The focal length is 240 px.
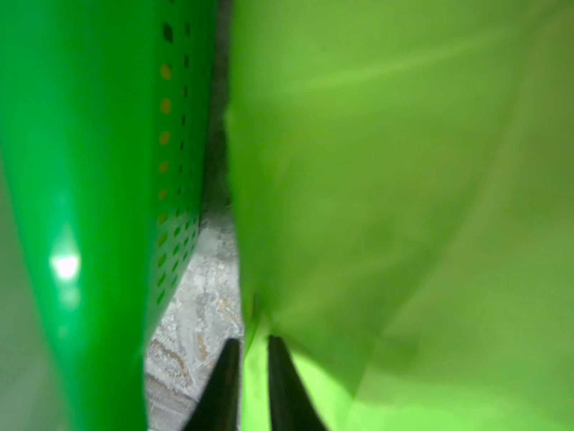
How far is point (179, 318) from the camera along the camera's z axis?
0.522 ft

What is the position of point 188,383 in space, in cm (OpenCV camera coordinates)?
(-7.7, 12.1, 17.9)

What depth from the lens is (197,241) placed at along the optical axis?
0.137 m

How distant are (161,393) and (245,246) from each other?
0.157 metres

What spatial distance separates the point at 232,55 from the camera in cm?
9.4

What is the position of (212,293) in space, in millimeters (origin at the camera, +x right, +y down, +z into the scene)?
(-48, 46, 147)

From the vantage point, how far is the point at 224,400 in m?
0.062

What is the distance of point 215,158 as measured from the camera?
0.118 m

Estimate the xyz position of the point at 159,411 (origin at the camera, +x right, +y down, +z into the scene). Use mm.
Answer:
(-111, 158, 197)

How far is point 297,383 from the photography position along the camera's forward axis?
69mm

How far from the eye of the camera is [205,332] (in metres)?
0.159

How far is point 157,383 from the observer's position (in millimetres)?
186

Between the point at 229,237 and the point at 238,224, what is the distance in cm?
1.1

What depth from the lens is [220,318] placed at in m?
0.153

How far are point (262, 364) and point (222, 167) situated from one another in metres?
0.103
